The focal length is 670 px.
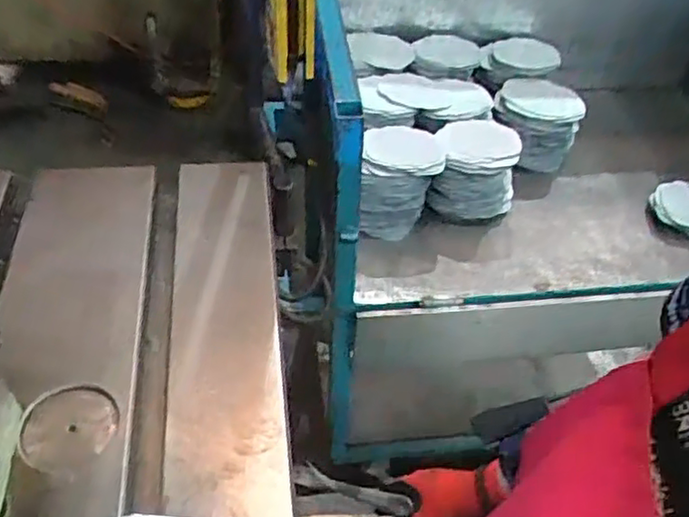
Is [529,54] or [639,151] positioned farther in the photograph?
[639,151]

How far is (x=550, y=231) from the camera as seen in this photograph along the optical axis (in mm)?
1246

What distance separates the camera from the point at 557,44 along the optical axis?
1290 mm

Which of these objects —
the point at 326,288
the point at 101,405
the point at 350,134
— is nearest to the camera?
the point at 101,405

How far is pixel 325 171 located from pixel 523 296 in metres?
0.442

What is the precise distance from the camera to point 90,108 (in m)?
2.630

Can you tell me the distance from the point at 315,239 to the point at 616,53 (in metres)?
0.835

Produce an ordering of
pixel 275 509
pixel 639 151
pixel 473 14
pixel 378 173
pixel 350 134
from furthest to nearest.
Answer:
pixel 639 151 → pixel 473 14 → pixel 378 173 → pixel 350 134 → pixel 275 509

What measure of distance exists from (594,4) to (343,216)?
0.735m

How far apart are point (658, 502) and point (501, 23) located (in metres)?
1.180

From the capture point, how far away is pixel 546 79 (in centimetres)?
129.8

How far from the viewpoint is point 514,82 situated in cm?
127.8

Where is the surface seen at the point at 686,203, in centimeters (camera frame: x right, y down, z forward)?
(63.6, -10.2, 123.9)

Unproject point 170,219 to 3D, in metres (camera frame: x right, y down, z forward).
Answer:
(-0.206, -0.047, 0.792)

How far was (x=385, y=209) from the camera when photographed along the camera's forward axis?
119.5 cm

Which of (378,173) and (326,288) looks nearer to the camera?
(326,288)

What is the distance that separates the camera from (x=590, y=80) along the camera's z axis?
4.436ft

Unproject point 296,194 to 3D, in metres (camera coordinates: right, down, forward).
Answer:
(-0.062, -0.083, 0.868)

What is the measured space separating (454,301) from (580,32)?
2.013 feet

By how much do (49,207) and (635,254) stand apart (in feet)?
3.150

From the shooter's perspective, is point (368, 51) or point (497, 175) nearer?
point (497, 175)

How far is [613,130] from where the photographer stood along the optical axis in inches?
56.23

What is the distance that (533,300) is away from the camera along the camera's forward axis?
113.2 centimetres
